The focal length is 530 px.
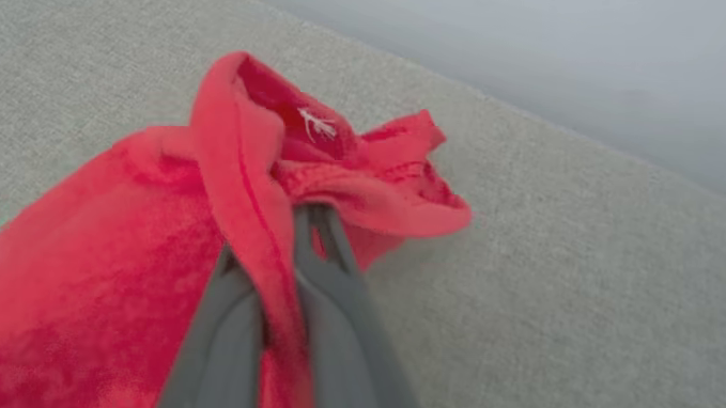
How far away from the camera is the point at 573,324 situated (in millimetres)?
224

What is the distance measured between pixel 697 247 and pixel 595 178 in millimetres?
50

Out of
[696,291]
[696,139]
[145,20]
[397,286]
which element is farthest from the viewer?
[696,139]

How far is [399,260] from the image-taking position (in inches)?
8.78

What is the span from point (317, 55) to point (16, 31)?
0.537 ft

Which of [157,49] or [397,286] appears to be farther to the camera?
[157,49]

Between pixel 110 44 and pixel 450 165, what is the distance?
185 millimetres

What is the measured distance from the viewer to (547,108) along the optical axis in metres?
0.445

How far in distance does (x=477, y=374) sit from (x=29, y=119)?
0.226 meters

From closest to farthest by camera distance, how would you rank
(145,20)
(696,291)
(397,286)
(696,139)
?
(397,286), (696,291), (145,20), (696,139)

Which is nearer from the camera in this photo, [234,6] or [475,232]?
[475,232]

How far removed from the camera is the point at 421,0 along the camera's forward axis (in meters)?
0.403

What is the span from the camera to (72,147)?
22.2 cm

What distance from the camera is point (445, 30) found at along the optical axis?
418 mm

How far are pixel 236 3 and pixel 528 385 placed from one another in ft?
0.776

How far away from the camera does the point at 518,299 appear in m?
0.224

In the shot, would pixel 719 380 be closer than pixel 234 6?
Yes

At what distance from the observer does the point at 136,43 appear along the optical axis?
25.8 cm

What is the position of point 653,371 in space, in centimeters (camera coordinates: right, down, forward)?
(11.0, 6.3, 22.1)

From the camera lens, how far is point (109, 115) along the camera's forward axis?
232mm

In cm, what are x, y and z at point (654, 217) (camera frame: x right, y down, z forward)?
(13.0, 0.5, 25.7)

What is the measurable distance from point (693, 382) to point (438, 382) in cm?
9.9

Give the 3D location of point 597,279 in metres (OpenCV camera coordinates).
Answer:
(0.095, 0.031, 0.235)
